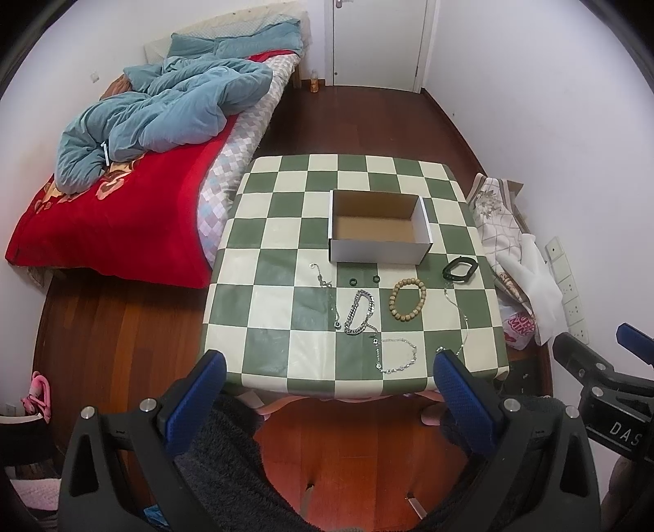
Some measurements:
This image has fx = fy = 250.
Next, the distance between the point at <361, 323> and the low table seen at <286, 303>.
A. 13.6 centimetres
B. 6.7 centimetres
C. 3.3 centimetres
D. 1.6 centimetres
A. 13.6 centimetres
Next, the distance between the open cardboard box seen at <378, 256> and the point at <278, 301>.
A. 33.4 centimetres
B. 19.9 centimetres
C. 56.1 centimetres
B. 19.9 centimetres
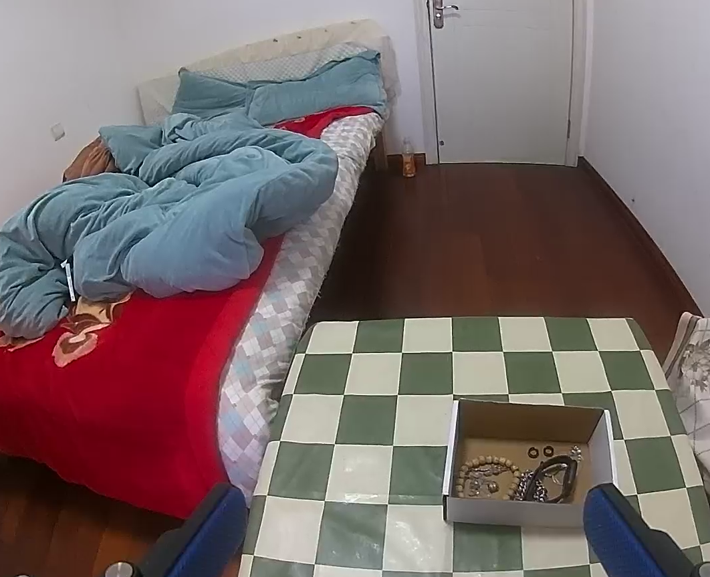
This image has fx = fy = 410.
Next, the distance between the bed seen at <96, 380> and the small open cardboard box seen at <527, 511>.
A. 70.9 centimetres
B. 132.7 centimetres
A. 70.9 centimetres
Next, the distance between the point at <538, 370> and the blue quilt seen at <156, 233>.
A. 34.3 centimetres
B. 73.5 centimetres
B. 73.5 centimetres
